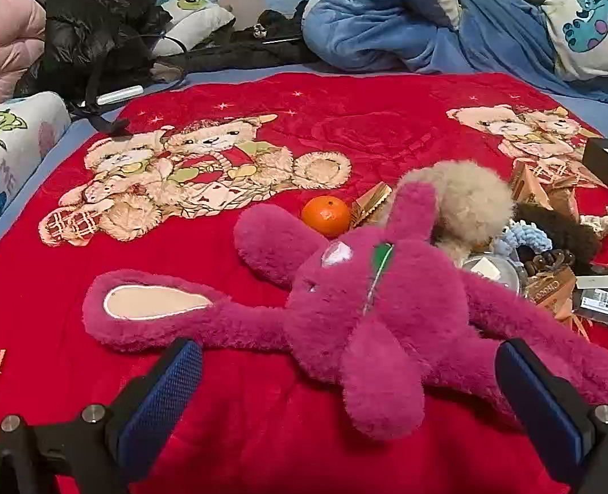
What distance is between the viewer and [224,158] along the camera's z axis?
15.77 inches

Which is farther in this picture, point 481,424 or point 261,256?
point 261,256

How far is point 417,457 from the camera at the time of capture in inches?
5.50

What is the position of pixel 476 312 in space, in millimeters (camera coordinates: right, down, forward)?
(94, 37, 171)

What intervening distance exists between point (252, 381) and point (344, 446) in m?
0.061

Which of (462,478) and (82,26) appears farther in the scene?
(82,26)

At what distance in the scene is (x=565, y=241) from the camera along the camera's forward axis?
0.720ft

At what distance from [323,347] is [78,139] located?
23.17 inches

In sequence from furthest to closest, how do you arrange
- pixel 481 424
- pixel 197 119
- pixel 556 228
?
pixel 197 119
pixel 556 228
pixel 481 424

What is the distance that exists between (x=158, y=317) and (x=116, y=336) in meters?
0.029

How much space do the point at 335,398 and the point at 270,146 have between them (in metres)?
0.330

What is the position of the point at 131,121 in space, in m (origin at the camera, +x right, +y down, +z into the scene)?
(-0.314, -0.218, 0.540)

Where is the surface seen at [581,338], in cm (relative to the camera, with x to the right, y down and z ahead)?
(15.5, 5.5, 14.6)

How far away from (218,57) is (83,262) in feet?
2.723

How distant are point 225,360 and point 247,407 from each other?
32 mm

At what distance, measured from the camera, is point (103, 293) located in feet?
0.610

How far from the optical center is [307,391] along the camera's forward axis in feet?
0.571

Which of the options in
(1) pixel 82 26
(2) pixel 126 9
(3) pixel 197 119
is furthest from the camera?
(2) pixel 126 9

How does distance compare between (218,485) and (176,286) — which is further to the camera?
(176,286)

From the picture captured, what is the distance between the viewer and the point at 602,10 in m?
0.516

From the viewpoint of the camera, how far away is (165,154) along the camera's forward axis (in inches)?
16.54

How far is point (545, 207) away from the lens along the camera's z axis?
237 mm

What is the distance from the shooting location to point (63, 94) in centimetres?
66.1
